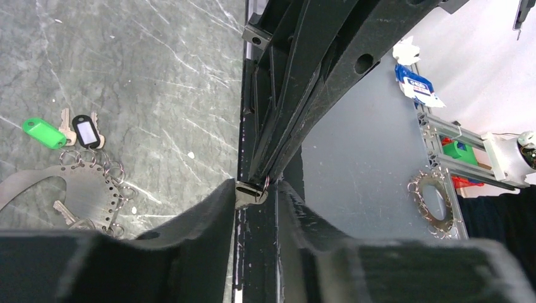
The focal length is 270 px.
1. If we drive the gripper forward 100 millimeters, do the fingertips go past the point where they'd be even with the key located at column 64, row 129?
No.
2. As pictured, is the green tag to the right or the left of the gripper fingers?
left
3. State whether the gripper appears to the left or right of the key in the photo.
right
